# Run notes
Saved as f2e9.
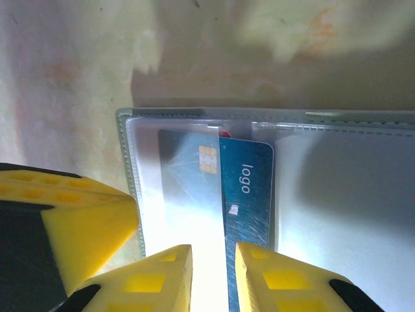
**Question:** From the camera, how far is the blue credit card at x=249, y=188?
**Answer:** Approximately 3.7 inches.

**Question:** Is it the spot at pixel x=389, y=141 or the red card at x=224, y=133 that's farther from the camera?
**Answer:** The red card at x=224, y=133, it's more distant.

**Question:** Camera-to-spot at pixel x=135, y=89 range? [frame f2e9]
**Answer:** Somewhere near 5.3 inches.

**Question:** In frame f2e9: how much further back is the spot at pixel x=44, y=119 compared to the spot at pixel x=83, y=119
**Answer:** By about 1.7 inches.

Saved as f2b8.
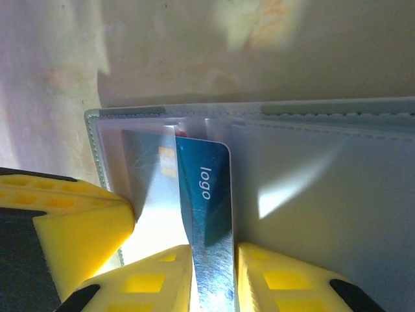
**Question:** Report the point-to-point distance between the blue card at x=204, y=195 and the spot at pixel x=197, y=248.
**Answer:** Straight line: 0.9 inches.

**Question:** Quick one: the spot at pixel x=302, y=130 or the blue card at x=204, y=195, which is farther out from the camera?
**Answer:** The blue card at x=204, y=195, by depth.

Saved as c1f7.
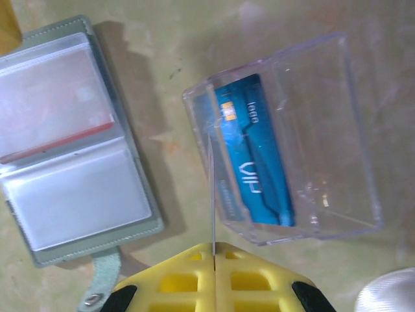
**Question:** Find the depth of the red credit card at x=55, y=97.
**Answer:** I'd say 6.6 inches.

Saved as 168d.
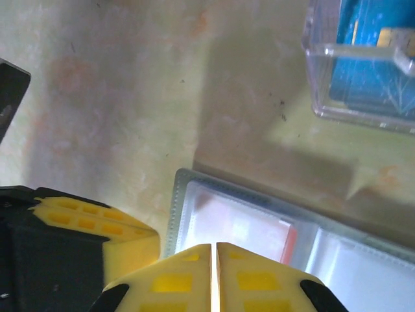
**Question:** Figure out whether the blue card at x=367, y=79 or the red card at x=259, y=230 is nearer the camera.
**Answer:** That's the blue card.

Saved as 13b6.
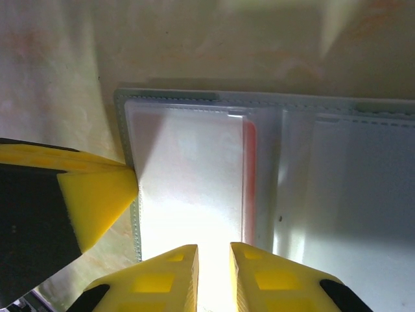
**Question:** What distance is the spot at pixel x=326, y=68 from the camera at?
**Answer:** 2.8 inches, roughly.

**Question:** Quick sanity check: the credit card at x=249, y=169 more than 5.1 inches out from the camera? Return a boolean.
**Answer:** false

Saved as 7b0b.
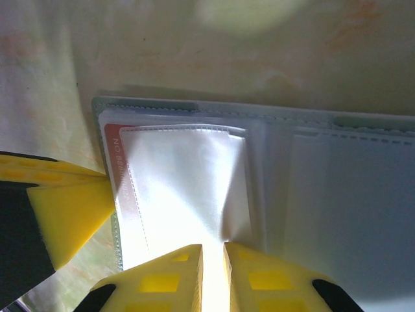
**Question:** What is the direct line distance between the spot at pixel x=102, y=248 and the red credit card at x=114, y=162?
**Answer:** Straight line: 3.5 inches.

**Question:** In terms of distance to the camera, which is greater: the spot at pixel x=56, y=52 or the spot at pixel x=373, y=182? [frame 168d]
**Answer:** The farther one is the spot at pixel x=56, y=52.

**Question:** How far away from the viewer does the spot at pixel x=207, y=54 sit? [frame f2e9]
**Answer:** Maybe 4.0 inches.

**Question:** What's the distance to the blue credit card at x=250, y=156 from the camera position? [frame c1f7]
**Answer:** Around 6.0 inches.

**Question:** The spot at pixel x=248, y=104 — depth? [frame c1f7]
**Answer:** About 5.6 inches.

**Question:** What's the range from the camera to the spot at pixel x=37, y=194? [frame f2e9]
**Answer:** Close to 3.9 inches.

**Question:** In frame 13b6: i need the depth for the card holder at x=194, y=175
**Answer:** About 3.9 inches from the camera.

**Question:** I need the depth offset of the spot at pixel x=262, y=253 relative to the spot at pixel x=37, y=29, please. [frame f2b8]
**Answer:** Something like -2.9 inches.

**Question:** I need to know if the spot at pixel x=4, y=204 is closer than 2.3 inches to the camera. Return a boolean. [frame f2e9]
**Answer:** false

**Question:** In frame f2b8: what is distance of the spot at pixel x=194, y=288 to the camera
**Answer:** 4.1 inches or so.

